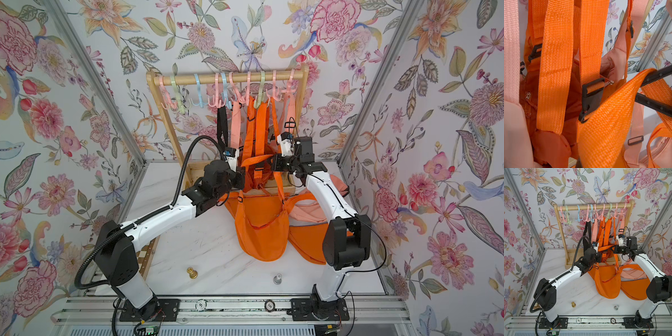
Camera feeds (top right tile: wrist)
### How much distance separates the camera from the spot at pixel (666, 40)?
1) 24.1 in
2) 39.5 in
1

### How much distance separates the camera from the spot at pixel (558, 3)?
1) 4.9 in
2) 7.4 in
1

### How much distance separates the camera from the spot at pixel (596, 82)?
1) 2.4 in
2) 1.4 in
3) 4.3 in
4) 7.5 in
4

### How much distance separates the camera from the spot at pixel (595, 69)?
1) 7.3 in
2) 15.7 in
1

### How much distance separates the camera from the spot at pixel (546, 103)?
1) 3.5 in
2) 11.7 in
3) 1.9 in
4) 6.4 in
4

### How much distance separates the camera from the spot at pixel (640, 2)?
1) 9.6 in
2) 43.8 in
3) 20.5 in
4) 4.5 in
1

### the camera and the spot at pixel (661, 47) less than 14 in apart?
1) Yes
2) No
2

